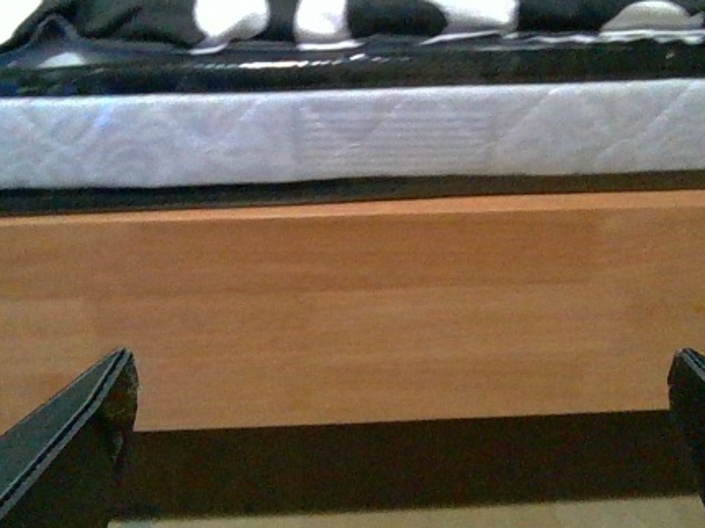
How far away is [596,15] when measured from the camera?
0.340 m

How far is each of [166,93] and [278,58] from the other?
0.198ft

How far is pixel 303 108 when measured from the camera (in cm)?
33.1

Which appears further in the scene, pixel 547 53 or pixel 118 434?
pixel 547 53

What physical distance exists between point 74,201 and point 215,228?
7.9cm

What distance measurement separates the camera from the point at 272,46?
0.338m

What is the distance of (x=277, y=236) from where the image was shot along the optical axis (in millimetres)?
346

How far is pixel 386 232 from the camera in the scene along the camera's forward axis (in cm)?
34.9

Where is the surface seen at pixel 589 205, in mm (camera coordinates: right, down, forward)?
(127, -32, 349)

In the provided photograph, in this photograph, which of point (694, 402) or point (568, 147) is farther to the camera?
point (568, 147)

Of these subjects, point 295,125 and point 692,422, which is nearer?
point 692,422

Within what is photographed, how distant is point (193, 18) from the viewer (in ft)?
1.110

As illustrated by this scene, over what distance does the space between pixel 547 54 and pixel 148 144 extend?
212 mm

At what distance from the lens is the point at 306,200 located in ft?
1.160

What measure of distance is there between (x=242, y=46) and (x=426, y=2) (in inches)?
3.94

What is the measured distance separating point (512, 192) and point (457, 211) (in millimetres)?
40

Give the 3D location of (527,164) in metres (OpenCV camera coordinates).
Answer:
(0.096, -0.055, 0.357)

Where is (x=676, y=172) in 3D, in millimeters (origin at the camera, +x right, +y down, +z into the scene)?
(184, -52, 368)

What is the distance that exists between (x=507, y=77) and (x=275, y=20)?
127 mm

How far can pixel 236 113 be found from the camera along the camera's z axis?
0.330 m

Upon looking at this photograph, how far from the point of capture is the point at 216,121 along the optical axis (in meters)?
0.332
